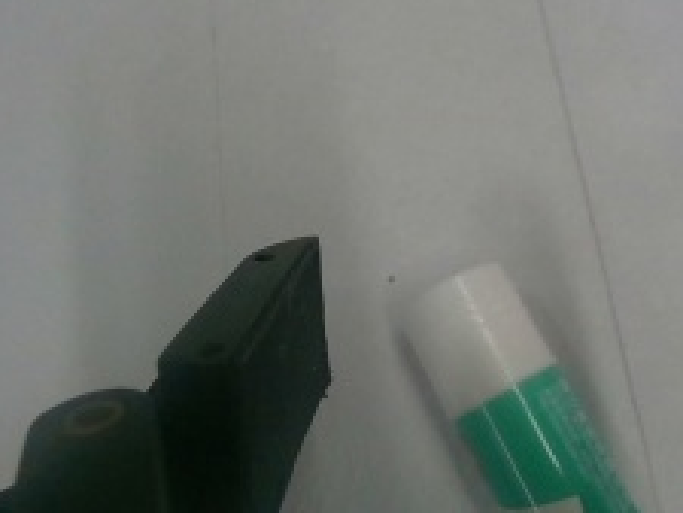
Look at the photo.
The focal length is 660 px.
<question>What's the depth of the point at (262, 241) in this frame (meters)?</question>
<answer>0.169 meters</answer>
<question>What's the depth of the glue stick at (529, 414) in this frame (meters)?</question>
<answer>0.122 meters</answer>
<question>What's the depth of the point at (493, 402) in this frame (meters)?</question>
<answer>0.124 meters</answer>
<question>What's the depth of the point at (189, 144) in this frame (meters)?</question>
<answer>0.179 meters</answer>
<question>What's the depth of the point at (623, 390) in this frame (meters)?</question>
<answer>0.145 meters</answer>
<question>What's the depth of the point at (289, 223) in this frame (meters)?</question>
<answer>0.169 meters</answer>
